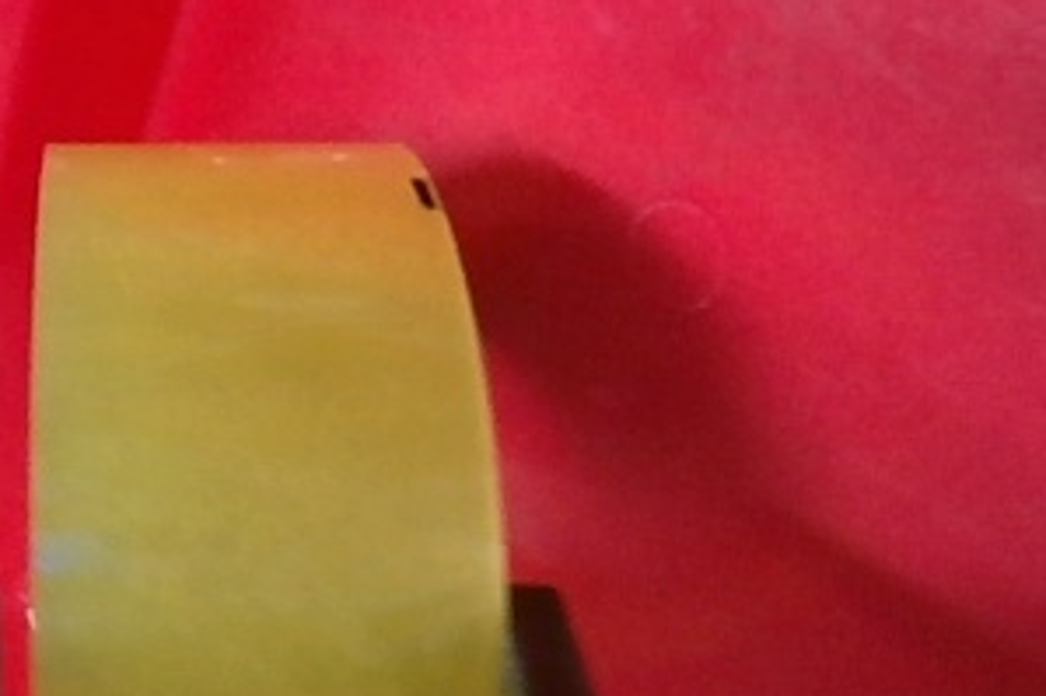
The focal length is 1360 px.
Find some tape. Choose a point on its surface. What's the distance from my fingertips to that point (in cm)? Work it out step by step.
Where the fingertips would meet: pixel (251, 652), depth ≈ 16.4 cm
Tape: pixel (257, 540), depth ≈ 13.7 cm
Forward = object depth - fingertip depth = 13.7 - 16.4 = -2.7 cm
Right of the fingertips ≈ 0.2 cm
Down from the fingertips ≈ -2.1 cm
Total distance = √(forward² + right² + down²) = √((-2.7)² + 0.2² + (-2.1)²) = 3.4 cm
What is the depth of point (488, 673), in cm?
13.6
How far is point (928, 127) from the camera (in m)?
0.171
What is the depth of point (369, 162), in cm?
17.8
